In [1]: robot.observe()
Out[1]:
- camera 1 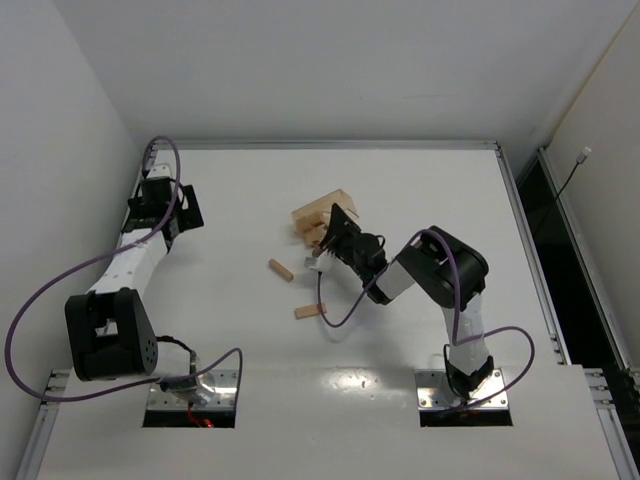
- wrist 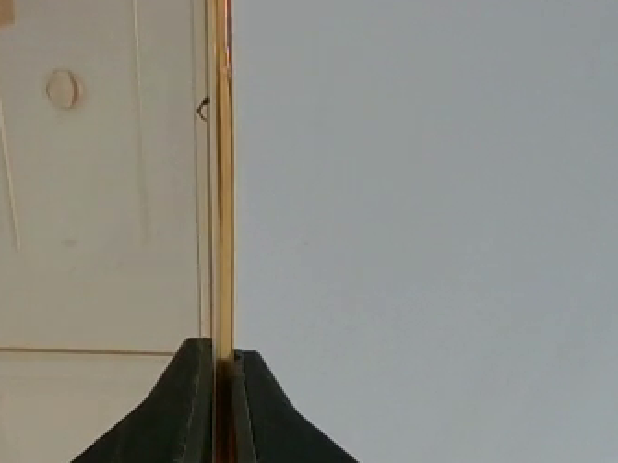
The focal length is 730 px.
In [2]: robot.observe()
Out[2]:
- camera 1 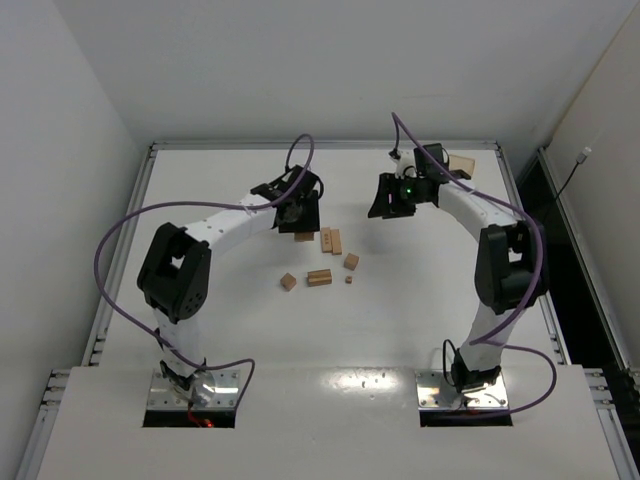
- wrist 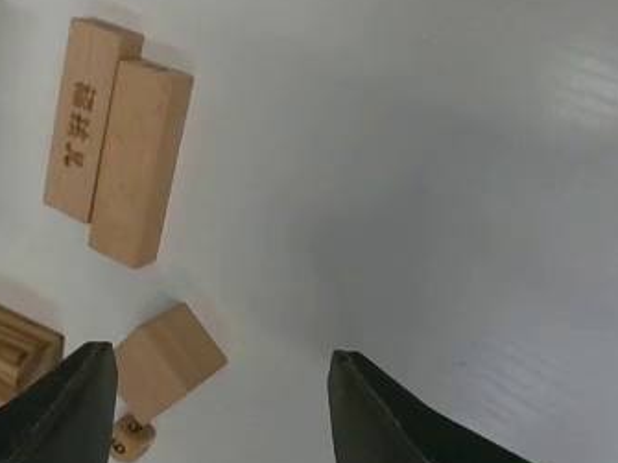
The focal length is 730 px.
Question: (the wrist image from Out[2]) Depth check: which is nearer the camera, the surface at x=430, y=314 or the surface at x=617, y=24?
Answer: surface at x=617, y=24

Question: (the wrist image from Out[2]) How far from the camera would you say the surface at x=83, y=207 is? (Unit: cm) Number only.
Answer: 28.0

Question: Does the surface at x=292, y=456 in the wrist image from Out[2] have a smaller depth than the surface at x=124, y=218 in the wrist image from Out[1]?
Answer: nope

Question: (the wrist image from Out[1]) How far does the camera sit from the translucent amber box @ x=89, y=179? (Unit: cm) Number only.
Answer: 22.6

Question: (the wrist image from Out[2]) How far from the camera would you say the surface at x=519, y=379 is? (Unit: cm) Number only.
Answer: 23.7

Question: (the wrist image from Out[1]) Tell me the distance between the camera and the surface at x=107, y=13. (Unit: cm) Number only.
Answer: 20.8

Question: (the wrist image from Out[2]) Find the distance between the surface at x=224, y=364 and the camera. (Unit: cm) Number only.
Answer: 28.1

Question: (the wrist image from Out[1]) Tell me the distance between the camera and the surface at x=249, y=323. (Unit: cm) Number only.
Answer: 58.1

